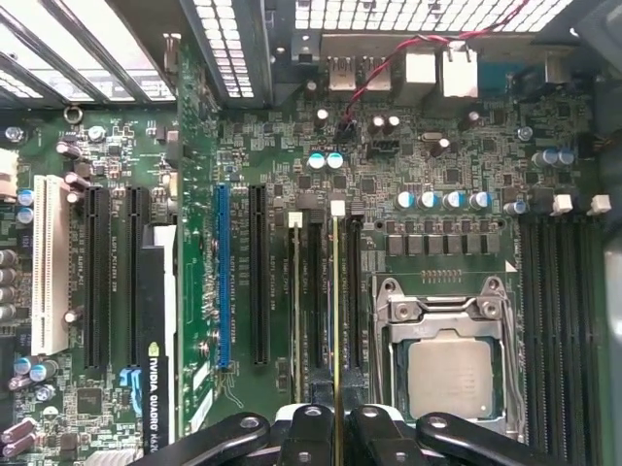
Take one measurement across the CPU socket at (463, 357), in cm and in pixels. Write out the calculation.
Actual size ≈ 7.5 cm
Edges: (373, 357), (516, 357)
Size in the image = 516 - 373 = 143 px
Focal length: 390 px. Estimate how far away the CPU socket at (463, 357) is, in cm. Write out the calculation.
Distance = focal length * actual size / size in the image = 390 * 7.5 / 143 = 20.5 cm
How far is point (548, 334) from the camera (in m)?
0.203
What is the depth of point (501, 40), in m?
0.177
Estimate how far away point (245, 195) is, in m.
0.202
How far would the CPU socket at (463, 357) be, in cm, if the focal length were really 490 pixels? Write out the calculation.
Distance = focal length * actual size / size in the image = 490 * 7.5 / 143 = 25.7 cm
